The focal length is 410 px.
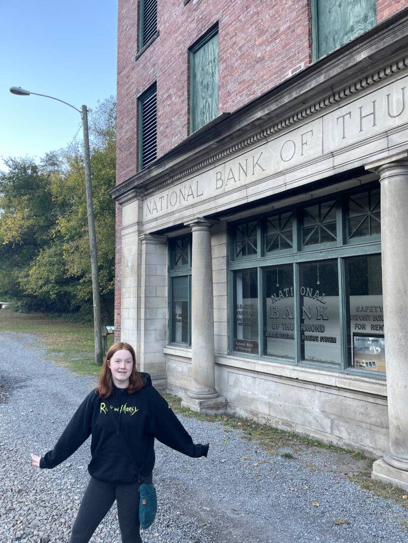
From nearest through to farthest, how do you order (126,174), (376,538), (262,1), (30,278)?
(376,538) → (262,1) → (126,174) → (30,278)

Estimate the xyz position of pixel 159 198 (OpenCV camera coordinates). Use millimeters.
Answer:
(-1062, -1748, 9844)

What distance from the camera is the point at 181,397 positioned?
370 inches

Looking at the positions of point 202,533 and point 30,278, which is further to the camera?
point 30,278

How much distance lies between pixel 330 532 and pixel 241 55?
298 inches

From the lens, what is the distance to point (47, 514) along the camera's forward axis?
13.9ft

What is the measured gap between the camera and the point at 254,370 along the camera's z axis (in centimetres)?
746

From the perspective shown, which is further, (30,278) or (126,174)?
(30,278)

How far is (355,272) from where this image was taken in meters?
6.13

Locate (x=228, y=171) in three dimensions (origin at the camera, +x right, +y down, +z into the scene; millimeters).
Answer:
(452, -1880, 7684)

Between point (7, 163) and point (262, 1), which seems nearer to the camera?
point (262, 1)

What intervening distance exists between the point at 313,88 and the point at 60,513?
606cm

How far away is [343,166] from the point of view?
5.57m

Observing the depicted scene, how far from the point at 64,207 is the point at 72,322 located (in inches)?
395

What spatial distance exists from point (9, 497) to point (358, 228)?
570cm

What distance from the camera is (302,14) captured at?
6.48 meters

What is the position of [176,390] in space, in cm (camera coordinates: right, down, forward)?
(-65, 281, 975)

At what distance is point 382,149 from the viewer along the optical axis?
5051 mm

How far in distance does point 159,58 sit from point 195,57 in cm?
148

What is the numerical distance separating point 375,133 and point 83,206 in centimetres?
2245

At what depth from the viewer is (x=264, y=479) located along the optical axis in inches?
198

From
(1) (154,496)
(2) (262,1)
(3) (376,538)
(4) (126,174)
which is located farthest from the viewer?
(4) (126,174)

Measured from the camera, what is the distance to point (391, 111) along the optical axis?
4961 mm
